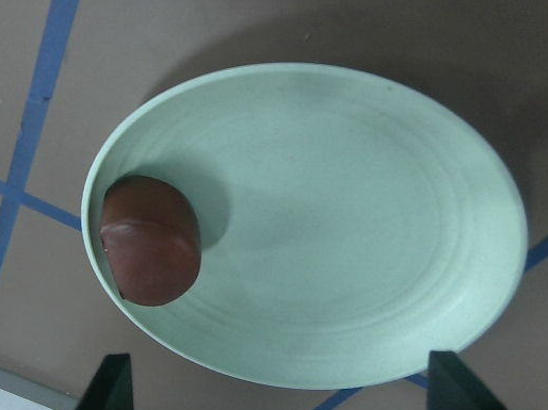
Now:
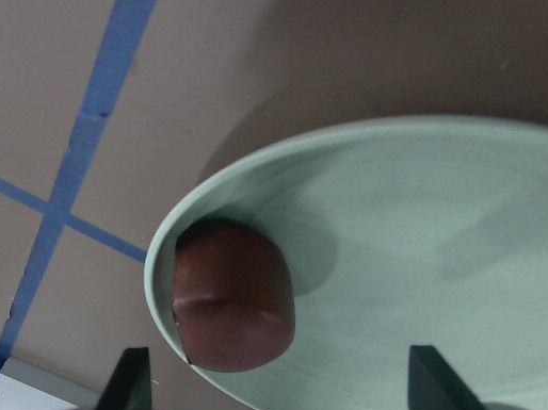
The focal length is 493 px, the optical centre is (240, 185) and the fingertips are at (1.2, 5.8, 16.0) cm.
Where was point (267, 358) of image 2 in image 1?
[184, 286]
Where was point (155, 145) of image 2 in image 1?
[86, 120]
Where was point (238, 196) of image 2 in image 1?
[149, 153]
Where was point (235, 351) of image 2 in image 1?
[155, 279]
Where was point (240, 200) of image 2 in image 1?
[151, 158]
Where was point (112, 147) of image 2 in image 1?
[54, 126]
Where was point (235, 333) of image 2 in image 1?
[153, 259]
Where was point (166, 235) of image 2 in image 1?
[94, 181]
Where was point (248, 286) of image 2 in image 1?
[160, 215]
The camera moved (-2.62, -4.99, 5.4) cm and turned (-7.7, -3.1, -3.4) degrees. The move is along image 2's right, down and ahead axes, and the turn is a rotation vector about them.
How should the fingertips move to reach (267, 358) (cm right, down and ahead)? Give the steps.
Same point in image 1: (184, 286)
Lens distortion: small
Corrected for the turn = (184, 286) rotated by (7.7, 3.1, 3.4) degrees = (208, 216)
Disparity in y = 216 - 358 = -142 px
Pixels from centre = 216 - 185 = 31 px
Depth = (focal length * move down - pixels from centre * move ahead) / disparity = (493 * (-4.99) - 31 * 5.4) / (-142) = (-2460.07 - 167.4) / (-142) = -2627.47 / (-142) = 18.5 cm
Right of the camera = (x - centre x) * depth / focal length = (267 - 240) * 18.5 / 493 = 1.0 cm
Down from the camera = (y - centre y) * depth / focal length = (358 - 185) * 18.5 / 493 = 6.5 cm
From the fingertips = (right, down, depth) - fingertips = (1.0, 6.5, 18.5) - (1.2, 5.8, 16.0) = (-0.2, 0.7, 2.5) cm
If I closed now, would that point be between the fingertips? no
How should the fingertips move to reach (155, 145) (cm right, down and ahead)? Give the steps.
Same point in image 1: (86, 120)
Lens distortion: small
Corrected for the turn = (86, 120) rotated by (7.7, 3.1, 3.4) degrees = (117, 44)
Disparity in y = 44 - 145 = -101 px
Pixels from centre = 44 - 185 = -141 px
Depth = (focal length * move down - pixels from centre * move ahead) / disparity = (493 * (-4.99) - (-141) * 5.4) / (-101) = (-2460.07 - (-761.4)) / (-101) = -1698.67 / (-101) = 16.8 cm
Right of the camera = (x - centre x) * depth / focal length = (155 - 240) * 16.8 / 493 = -2.9 cm
Down from the camera = (y - centre y) * depth / focal length = (145 - 185) * 16.8 / 493 = -1.4 cm
From the fingertips = (right, down, depth) - fingertips = (-2.9, -1.4, 16.8) - (1.2, 5.8, 16.0) = (-4.1, -7.2, 0.8) cm
If I closed now, would that point be between the fingertips? no
